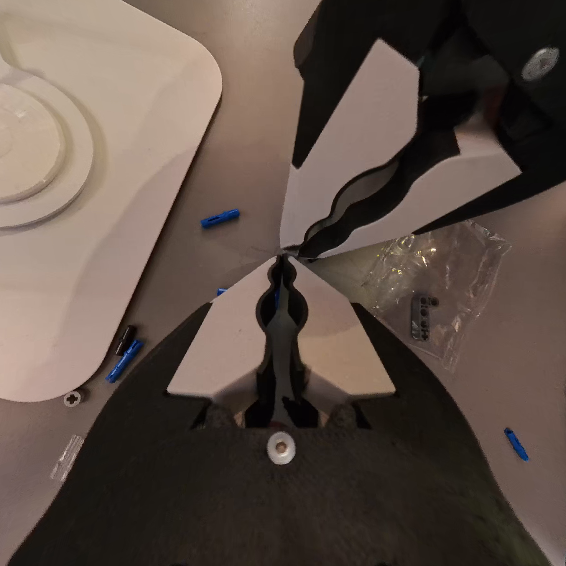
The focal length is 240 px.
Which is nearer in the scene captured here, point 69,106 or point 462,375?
point 69,106

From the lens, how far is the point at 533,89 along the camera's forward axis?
56 millimetres

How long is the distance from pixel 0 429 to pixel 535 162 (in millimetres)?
244

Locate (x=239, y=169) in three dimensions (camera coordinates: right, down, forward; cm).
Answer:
(-2.8, -7.4, 15.4)

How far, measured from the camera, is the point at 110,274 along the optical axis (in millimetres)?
130

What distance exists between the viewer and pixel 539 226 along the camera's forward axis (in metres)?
0.208

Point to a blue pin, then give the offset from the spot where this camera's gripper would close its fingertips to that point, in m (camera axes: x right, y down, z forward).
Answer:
(220, 218), offset (-0.038, -0.024, -0.008)

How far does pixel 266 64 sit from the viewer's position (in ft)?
0.543

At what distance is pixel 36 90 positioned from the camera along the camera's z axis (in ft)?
0.411

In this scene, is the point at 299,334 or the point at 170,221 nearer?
the point at 299,334

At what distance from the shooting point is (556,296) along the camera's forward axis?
0.672 feet

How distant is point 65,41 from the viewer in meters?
0.135

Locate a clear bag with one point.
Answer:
[429, 275]

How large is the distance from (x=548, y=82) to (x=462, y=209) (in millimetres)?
42

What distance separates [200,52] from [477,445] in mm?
231

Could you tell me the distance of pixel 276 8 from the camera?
0.171 metres

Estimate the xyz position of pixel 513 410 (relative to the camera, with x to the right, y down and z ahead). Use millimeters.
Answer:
(178, 99, 184)

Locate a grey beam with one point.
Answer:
[422, 318]

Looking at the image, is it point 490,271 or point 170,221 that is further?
point 490,271

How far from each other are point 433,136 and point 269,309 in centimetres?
8.7
